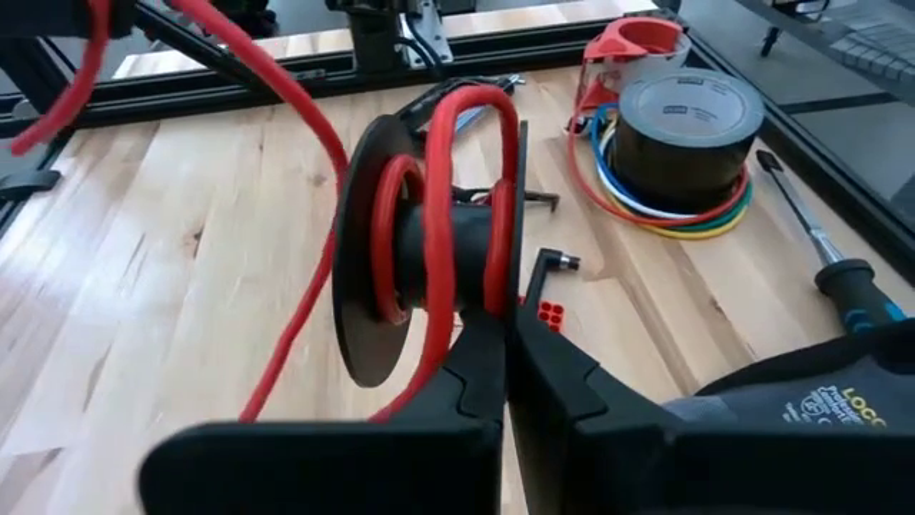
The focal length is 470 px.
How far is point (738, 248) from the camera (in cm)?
36.4
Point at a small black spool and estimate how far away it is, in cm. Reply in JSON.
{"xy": [369, 336], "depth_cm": 11.6}
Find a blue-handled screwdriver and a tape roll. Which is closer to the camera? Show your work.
Blue-handled screwdriver: at (844, 279), depth ≈ 30.8 cm
Tape roll: at (691, 112), depth ≈ 37.3 cm
Compare the depths: 30.8 < 37.3
Closer: blue-handled screwdriver
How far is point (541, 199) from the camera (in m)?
0.402
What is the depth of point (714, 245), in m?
0.367
